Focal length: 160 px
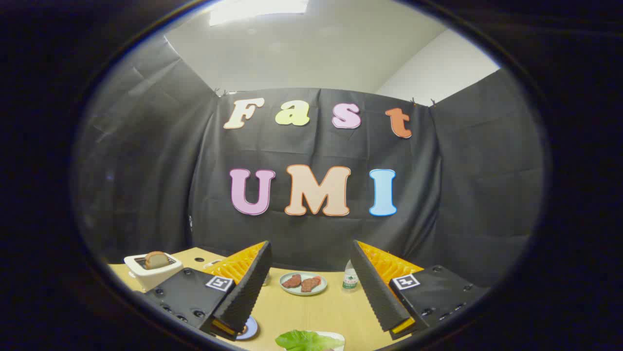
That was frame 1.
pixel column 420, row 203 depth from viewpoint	826 mm.
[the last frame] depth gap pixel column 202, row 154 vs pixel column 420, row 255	199 mm.
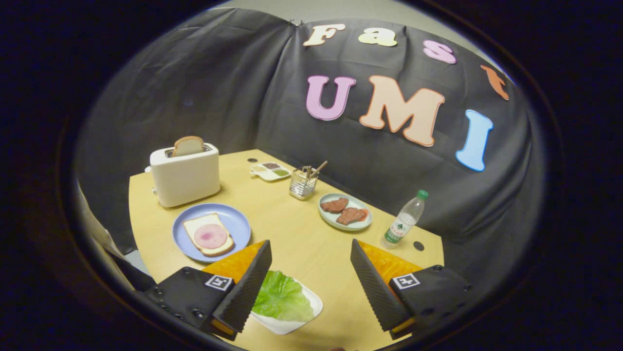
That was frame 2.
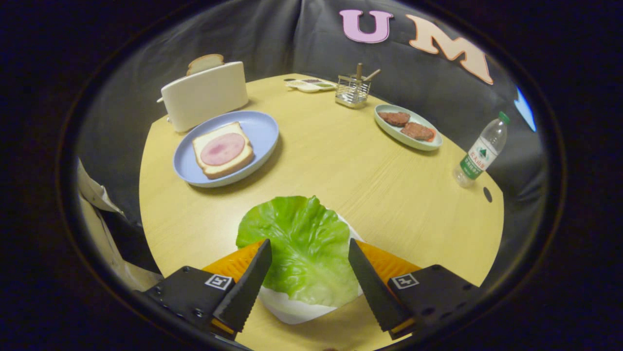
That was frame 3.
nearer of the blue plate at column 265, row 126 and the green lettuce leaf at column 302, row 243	The green lettuce leaf.
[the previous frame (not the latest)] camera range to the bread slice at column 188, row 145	336 mm.
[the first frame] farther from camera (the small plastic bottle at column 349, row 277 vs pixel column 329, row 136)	Pixel column 329, row 136.
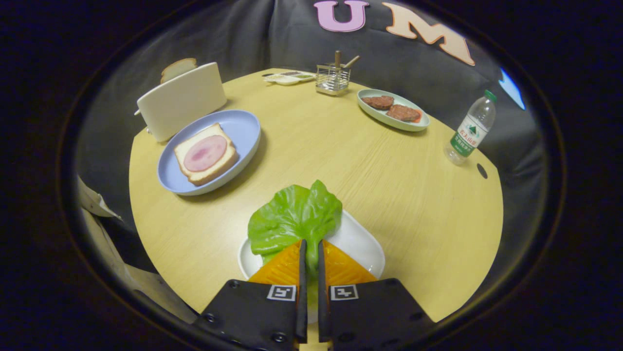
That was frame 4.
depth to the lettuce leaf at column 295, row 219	152 mm.
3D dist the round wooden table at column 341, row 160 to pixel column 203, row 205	232 mm.
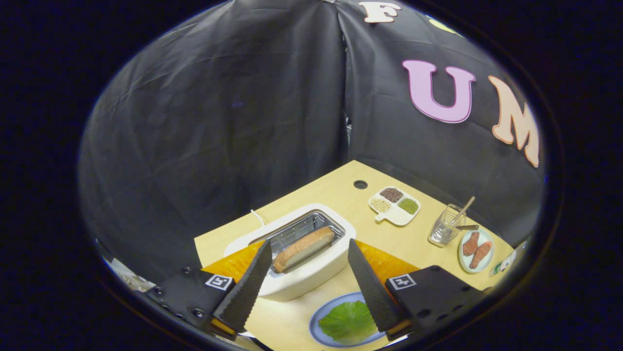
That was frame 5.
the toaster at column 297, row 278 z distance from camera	178 mm.
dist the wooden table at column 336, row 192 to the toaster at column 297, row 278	432 mm.
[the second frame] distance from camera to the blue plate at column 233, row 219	389 mm.
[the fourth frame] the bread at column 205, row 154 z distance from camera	208 mm.
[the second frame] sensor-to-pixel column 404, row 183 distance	660 mm.
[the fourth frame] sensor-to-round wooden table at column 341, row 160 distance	256 mm.
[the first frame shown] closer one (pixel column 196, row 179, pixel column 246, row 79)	Pixel column 196, row 179.
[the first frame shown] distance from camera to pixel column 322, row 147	956 mm.
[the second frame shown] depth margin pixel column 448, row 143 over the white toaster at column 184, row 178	153 mm.
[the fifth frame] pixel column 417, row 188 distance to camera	681 mm.
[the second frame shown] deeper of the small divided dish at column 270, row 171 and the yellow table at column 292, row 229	The small divided dish.
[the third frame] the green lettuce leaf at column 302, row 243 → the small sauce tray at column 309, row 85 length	608 mm.
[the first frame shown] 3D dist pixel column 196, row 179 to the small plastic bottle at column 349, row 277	1163 mm.
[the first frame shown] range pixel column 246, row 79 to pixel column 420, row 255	3474 mm.
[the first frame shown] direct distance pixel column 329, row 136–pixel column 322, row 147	105 mm.
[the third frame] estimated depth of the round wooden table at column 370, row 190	243 mm.
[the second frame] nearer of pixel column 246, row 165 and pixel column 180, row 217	Pixel column 180, row 217.
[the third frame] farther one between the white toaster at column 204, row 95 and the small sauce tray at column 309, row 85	The small sauce tray.
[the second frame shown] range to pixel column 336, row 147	829 mm.
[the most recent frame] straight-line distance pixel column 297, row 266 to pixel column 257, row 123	612 mm.
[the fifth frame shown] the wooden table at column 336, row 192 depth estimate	585 mm.
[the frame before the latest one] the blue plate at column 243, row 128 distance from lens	269 mm.
